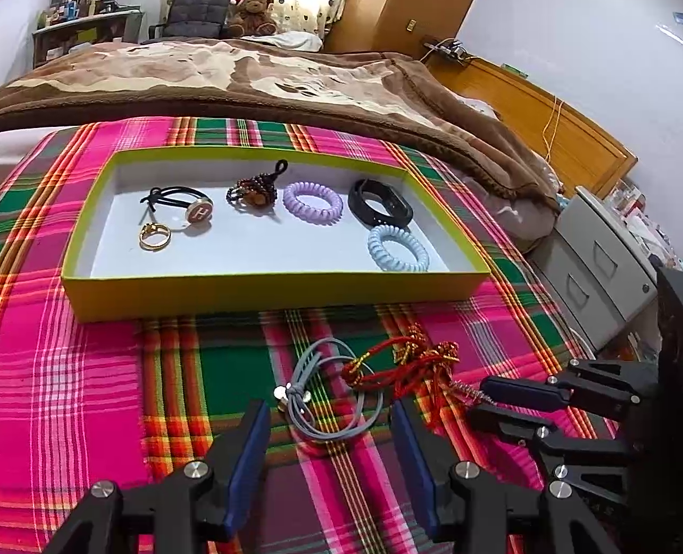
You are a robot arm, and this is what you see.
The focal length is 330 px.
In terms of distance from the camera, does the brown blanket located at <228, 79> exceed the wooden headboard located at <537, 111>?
no
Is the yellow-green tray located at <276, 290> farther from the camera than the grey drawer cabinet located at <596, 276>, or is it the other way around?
the grey drawer cabinet
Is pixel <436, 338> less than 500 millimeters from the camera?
yes
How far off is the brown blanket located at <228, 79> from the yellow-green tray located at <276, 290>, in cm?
82.0 centimeters
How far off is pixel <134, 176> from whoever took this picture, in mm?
222 millimeters
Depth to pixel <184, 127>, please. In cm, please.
32.6 centimeters
